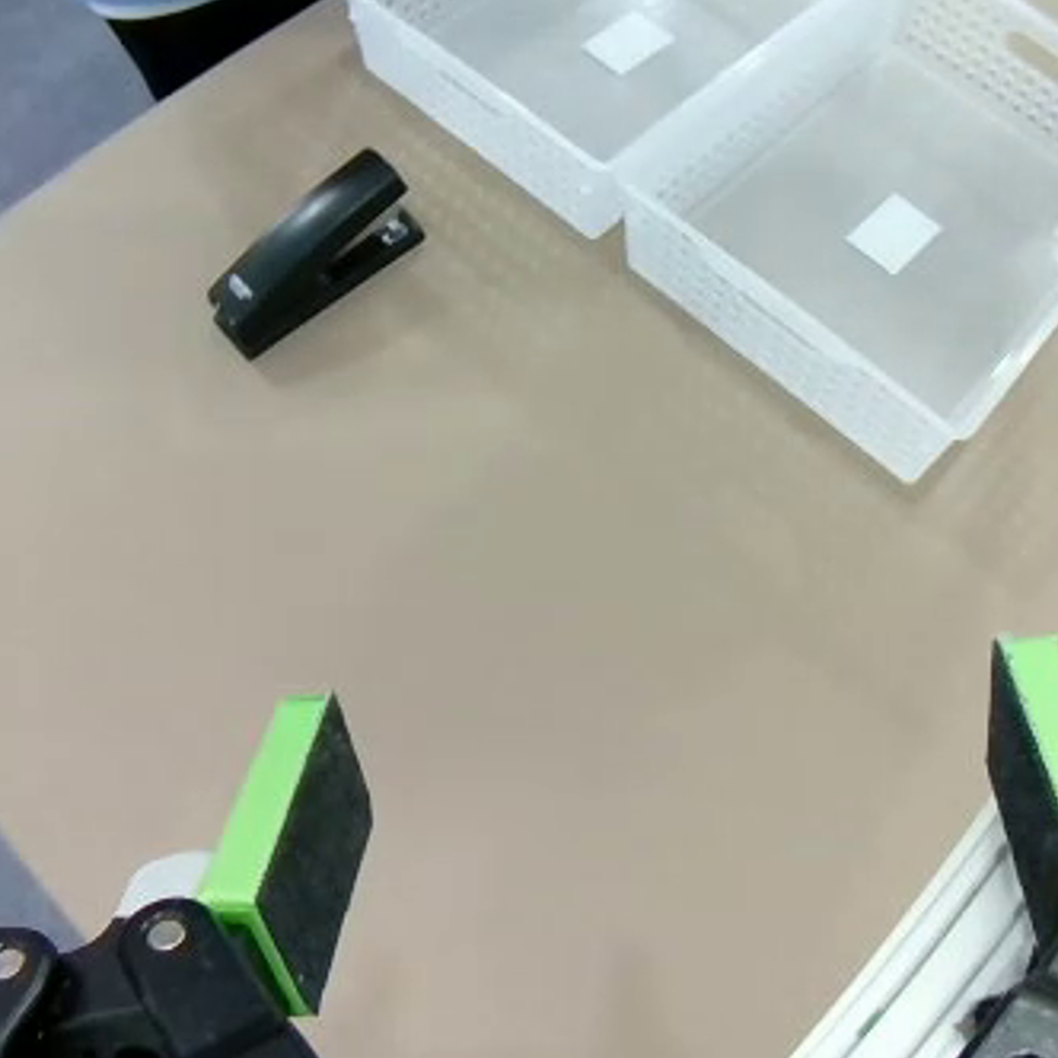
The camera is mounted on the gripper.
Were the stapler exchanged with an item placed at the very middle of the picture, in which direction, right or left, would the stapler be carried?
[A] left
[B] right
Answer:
[B] right
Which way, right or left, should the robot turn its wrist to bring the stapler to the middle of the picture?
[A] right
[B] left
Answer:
[B] left
